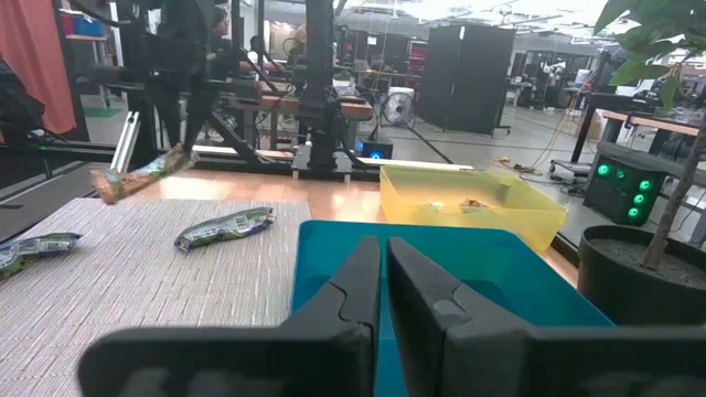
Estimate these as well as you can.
Depth to the spot at pixel (136, 234), please. 46.9 cm
How far into the scene is the spot at pixel (588, 221), counting from the camera? 295.1 cm
Is the distance from the camera to the spot at pixel (536, 156) greater than the distance to the spot at pixel (170, 106)? yes
Do you think the spot at pixel (84, 236) or the spot at pixel (639, 314) is closer to the camera? the spot at pixel (639, 314)
How far is the spot at pixel (632, 240) from where the picture was taken? 38.4 cm
